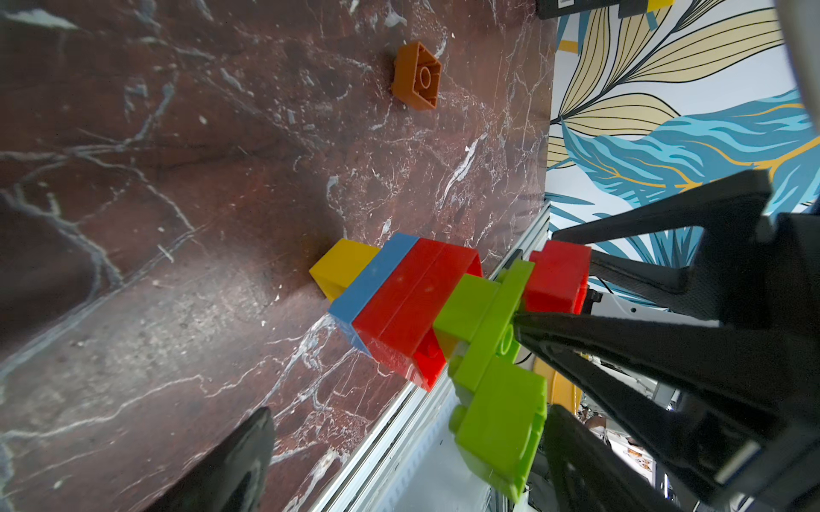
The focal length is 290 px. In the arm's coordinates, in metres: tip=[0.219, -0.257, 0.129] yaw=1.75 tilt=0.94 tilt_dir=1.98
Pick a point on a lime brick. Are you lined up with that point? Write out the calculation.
Lime brick: pixel (501, 425)
Going straight down, the gripper lands at: (245, 315)
Gap right in the image ≈ 0.016 m
Gap up in the image ≈ -0.002 m
Image right, in the arm's axes = (cos(yaw), sin(yaw)) = (cos(1.75), sin(1.75)) = (-0.178, 0.984)
Image up, in the arm's axes = (-sin(yaw), cos(yaw)) = (-0.984, -0.178)
Move = gap right × image right + gap up × image up = 0.016 × (-0.178, 0.984) + (-0.002) × (-0.984, -0.178) = (-0.001, 0.016) m
Goal = tip + move = (0.219, -0.257) + (-0.001, 0.016) = (0.218, -0.241) m
Distance to move = √((-0.001)² + 0.016²) = 0.016 m
Lined up (within 0.02 m)? 0.016 < 0.02, so yes
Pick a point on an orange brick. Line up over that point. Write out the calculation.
Orange brick: pixel (417, 75)
Going straight down, the gripper lands at: (245, 315)
Gap right in the image ≈ 0.130 m
Gap up in the image ≈ 0.134 m
Image right, in the arm's axes = (cos(yaw), sin(yaw)) = (cos(1.75), sin(1.75)) = (-0.178, 0.984)
Image up, in the arm's axes = (-sin(yaw), cos(yaw)) = (-0.984, -0.178)
Move = gap right × image right + gap up × image up = 0.130 × (-0.178, 0.984) + 0.134 × (-0.984, -0.178) = (-0.155, 0.104) m
Goal = tip + move = (0.219, -0.257) + (-0.155, 0.104) = (0.064, -0.153) m
Distance to move = √((-0.155)² + 0.104²) = 0.187 m
Lined up before the move (within 0.02 m)? 0.187 ≥ 0.02, so no
